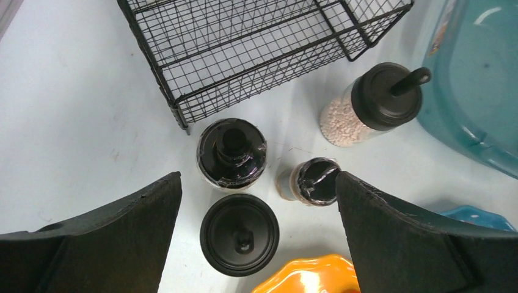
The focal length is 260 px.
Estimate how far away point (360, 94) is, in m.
0.247
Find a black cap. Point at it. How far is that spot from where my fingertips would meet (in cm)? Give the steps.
Where the fingertips would meet: pixel (257, 180), depth ≈ 14.9 cm
Black cap: pixel (240, 225), depth ≈ 19.9 cm
Forward = object depth - fingertip depth = 19.9 - 14.9 = 5.0 cm
Right of the fingertips ≈ -1.4 cm
Down from the fingertips ≈ 4.1 cm
Straight-line distance = sqrt(forward^2 + right^2 + down^2) = sqrt(5.0^2 + (-1.4)^2 + 4.1^2) = 6.6 cm
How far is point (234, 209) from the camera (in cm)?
20.2
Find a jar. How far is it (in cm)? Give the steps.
Location: (378, 103)
Opposite edges: (362, 75), (390, 130)
Span in pixels = sqrt((390 - 362)^2 + (130 - 75)^2) = 62 px
Physical span ≈ 5.8 cm
Distance from the camera = focal length * physical span / span in pixels = 260 * 5.8 / 62 = 24.3 cm
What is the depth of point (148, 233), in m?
0.105
